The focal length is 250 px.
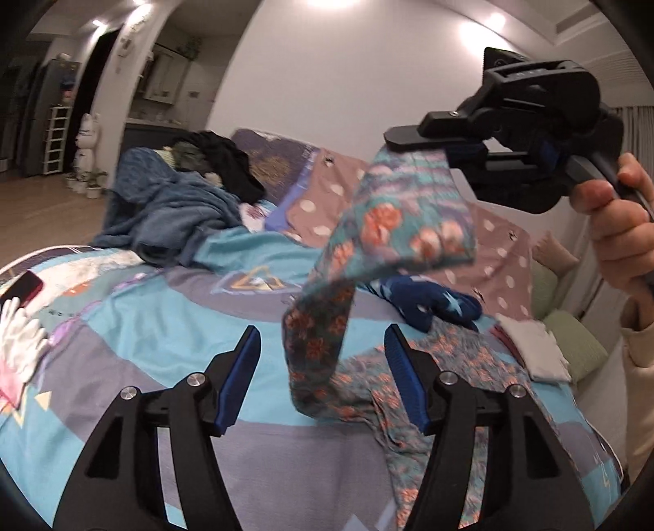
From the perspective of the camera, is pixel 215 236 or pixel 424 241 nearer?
pixel 424 241

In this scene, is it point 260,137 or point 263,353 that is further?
point 260,137

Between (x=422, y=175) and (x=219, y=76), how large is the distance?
3.620m

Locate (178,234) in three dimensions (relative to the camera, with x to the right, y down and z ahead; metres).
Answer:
(-0.388, -0.081, 0.587)

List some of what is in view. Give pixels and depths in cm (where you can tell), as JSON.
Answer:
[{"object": "floral garment", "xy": [405, 229], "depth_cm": 9.7}, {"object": "red phone", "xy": [25, 288]}, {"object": "blue blanket", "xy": [172, 213], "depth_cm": 58.8}, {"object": "bed", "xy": [172, 347], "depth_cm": 35.8}]

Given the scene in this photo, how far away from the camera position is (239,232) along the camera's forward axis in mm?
758

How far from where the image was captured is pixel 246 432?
0.256m

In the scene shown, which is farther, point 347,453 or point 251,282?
point 251,282

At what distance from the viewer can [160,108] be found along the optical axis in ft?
7.871

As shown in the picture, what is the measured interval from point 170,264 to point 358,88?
1348 mm

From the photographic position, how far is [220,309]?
1.671ft

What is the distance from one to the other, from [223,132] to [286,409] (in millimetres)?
1659

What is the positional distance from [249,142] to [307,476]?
141.8cm

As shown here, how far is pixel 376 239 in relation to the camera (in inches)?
3.89

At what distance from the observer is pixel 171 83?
7.617 ft

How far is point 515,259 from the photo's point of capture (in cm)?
117.1

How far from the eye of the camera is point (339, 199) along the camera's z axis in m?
1.187

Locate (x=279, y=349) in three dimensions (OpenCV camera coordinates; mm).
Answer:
(-80, 153, 428)
